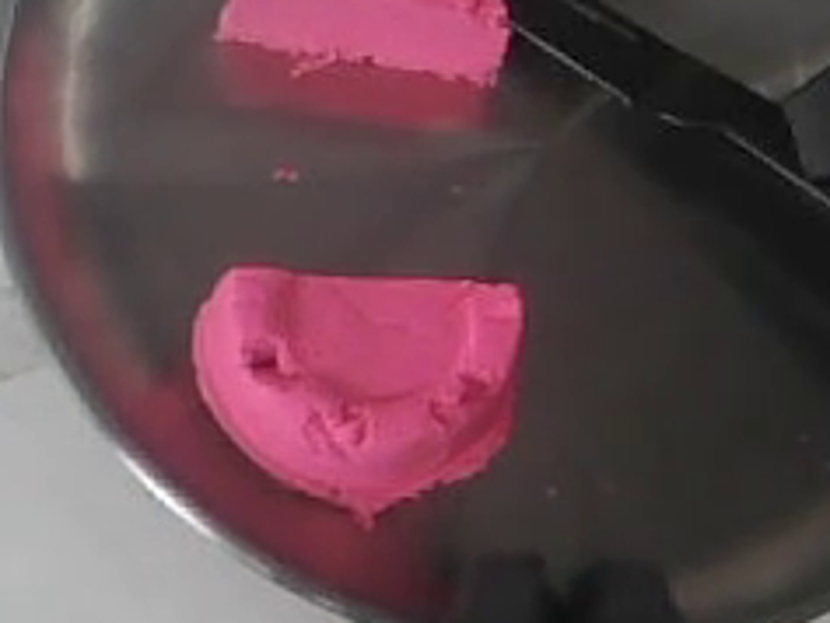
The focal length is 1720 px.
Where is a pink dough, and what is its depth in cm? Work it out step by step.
Pixel: (362, 390)
Edge pixels: (201, 386), (512, 407)
Size in pixels = √((512 − 201)² + (407 − 386)²) = 312 px
True size ≈ 6.6 cm
Depth = focal length × true size / size in pixels = 1720 × 6.6 / 312 = 36.4 cm
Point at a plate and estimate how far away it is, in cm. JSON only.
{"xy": [712, 428], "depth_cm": 39.8}
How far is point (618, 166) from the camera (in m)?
0.42
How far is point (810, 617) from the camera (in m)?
0.37
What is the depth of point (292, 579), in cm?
35.1
